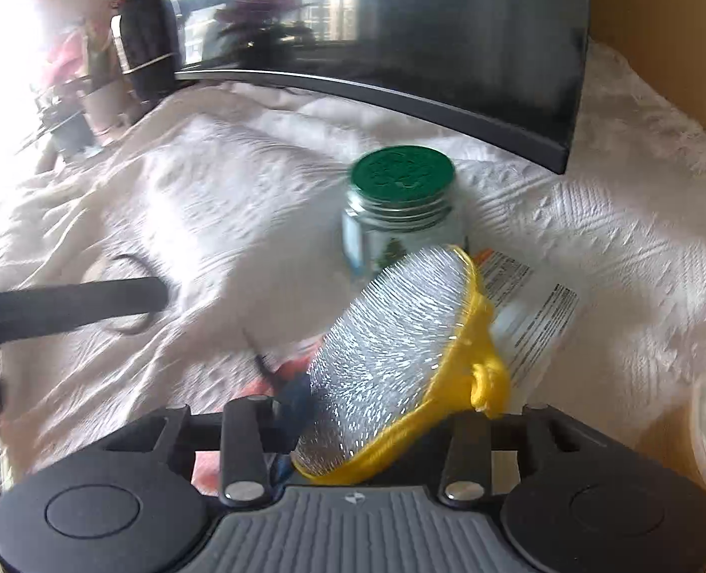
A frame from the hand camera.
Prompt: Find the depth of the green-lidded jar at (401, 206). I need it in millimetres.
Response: around 200 mm

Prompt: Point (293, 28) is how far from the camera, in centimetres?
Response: around 31.5 cm

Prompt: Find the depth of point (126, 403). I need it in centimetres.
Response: around 21.0 cm

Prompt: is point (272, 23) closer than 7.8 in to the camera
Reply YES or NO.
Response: NO

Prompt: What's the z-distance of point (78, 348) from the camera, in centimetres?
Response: around 25.8 cm

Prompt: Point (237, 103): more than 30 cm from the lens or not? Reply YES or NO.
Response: YES

